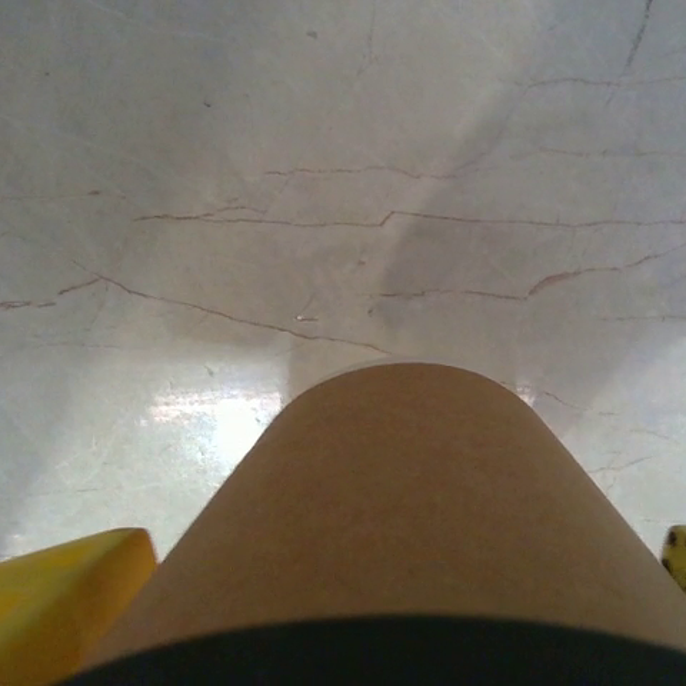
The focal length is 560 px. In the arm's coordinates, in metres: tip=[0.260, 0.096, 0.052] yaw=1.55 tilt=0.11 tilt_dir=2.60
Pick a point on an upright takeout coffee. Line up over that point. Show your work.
Upright takeout coffee: pixel (406, 500)
Going straight down, the gripper lands at: (396, 428)
Gap right in the picture: about -0.002 m
Gap up in the picture: about 0.025 m, ignoring height (the point only appears below the landing spot because of the viewpoint)
Picture right, in the arm's axes = (cos(yaw), sin(yaw)) = (cos(1.55), sin(1.55)) = (0.021, 1.000)
Picture up, in the arm's axes = (-sin(yaw), cos(yaw)) = (-1.000, 0.021)
Move = gap right * picture right + gap up * picture up = -0.002 * (0.021, 1.000) + 0.025 * (-1.000, 0.021) = (-0.025, -0.001) m
Target = tip + move = (0.260, 0.096) + (-0.025, -0.001) = (0.235, 0.095) m
Distance to move = sqrt((-0.025)^2 + (-0.001)^2) = 0.025 m
Lined up before moving (within 0.02 m)? 0.025 >= 0.02, so no
